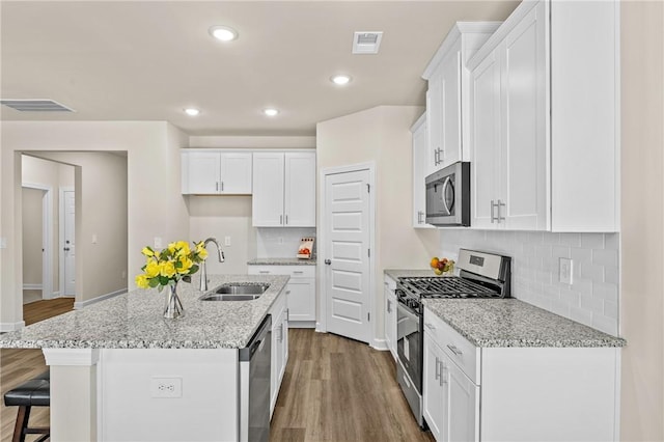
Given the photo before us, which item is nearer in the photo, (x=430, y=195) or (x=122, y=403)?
(x=122, y=403)

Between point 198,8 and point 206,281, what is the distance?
179 cm

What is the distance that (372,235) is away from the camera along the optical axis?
4.29m

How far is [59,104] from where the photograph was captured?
165 inches

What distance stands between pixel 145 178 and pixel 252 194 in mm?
1348

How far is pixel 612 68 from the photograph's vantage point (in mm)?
1618

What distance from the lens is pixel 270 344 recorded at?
230 centimetres

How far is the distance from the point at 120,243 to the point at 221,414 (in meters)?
6.32

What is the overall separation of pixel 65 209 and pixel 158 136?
3791 millimetres

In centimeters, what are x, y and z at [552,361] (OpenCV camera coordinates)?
(92, 59, 163)

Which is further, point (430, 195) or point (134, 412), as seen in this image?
point (430, 195)

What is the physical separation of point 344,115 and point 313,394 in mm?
3056

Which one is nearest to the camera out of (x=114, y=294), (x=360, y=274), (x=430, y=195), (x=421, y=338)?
(x=421, y=338)

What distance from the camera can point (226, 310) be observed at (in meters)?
2.16

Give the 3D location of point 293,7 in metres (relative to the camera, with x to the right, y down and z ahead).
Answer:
(-0.23, -1.26, 2.29)

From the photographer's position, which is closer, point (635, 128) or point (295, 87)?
point (635, 128)

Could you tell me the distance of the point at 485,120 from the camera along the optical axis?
2211mm

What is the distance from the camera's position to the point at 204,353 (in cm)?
168

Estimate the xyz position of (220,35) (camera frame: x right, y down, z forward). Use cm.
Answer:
(-75, -125, 263)

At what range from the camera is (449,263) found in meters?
3.51

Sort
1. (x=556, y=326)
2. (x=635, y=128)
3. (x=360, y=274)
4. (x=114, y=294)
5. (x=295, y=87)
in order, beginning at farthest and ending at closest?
(x=114, y=294) > (x=360, y=274) > (x=295, y=87) > (x=556, y=326) > (x=635, y=128)

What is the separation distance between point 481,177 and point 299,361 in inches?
100

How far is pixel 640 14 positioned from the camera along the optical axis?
4.95 feet
